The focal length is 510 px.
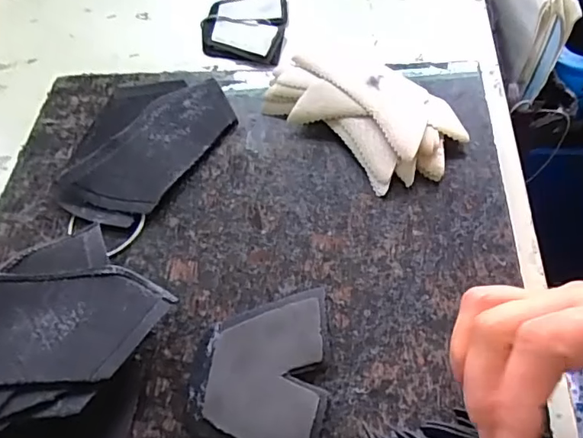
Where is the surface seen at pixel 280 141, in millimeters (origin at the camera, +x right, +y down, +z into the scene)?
(-7, -60, 392)

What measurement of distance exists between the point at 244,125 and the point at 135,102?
91 mm

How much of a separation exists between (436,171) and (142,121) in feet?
0.749

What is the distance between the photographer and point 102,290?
1.045ft

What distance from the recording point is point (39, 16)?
0.553 metres

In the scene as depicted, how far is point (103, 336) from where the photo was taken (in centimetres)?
30.2

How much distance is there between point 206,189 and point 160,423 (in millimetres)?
152

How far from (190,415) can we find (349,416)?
0.087 meters

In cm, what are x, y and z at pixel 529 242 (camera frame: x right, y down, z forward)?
(16.6, 1.6, 33.9)

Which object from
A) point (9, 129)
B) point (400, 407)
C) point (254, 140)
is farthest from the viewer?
point (9, 129)

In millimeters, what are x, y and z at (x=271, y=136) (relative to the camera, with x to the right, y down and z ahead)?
(-14, -64, 396)

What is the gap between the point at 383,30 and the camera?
1.528 ft

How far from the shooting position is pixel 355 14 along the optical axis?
19.49 inches

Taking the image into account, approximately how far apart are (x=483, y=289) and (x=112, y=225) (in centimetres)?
25.2

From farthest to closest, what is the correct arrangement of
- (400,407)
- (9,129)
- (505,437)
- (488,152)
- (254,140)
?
(9,129) > (254,140) > (488,152) > (400,407) > (505,437)

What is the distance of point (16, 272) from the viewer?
0.334m

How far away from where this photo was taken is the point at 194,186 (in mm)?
384

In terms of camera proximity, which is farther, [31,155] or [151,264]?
[31,155]

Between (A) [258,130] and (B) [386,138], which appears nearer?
(B) [386,138]

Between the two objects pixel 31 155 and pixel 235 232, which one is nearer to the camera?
pixel 235 232

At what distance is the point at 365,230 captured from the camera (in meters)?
0.343

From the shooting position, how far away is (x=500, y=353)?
0.204m

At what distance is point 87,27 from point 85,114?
153mm
